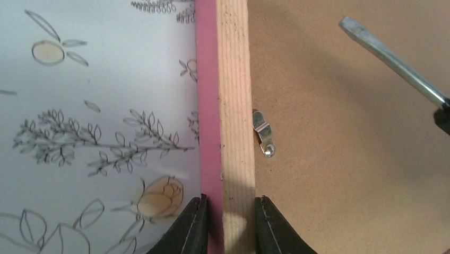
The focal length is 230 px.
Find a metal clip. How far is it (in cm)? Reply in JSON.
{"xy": [261, 127], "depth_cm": 10.9}
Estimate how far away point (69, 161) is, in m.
0.077
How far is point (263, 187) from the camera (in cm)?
11.2
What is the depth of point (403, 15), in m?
0.173
